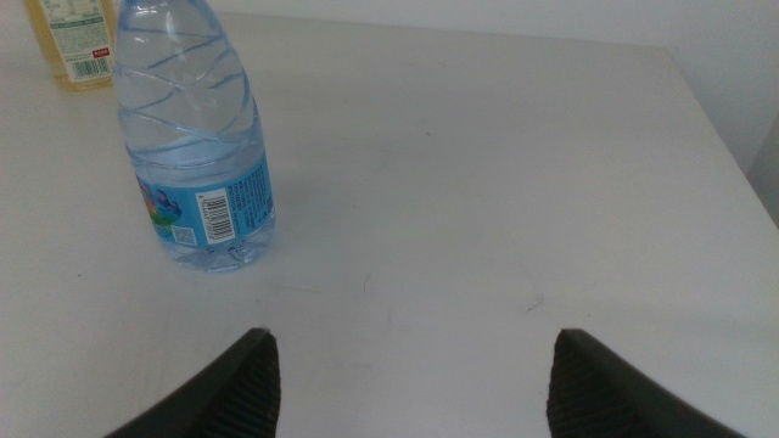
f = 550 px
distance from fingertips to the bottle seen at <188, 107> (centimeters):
17.1
